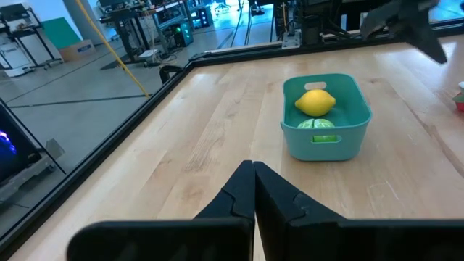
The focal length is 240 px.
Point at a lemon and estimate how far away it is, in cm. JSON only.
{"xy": [316, 101], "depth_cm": 35.2}
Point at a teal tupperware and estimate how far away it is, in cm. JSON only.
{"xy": [350, 114], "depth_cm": 34.1}
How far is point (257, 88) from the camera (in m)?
0.523
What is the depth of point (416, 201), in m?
0.232
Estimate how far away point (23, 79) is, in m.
4.892
